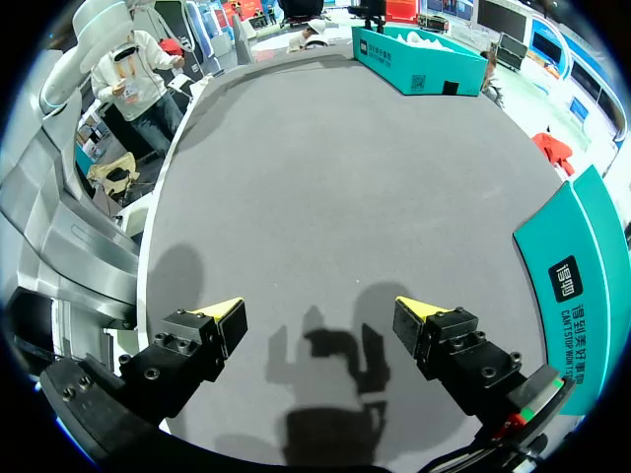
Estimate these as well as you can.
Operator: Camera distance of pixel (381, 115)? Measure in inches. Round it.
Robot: 15
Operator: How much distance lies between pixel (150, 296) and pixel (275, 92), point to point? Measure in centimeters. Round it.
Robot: 58
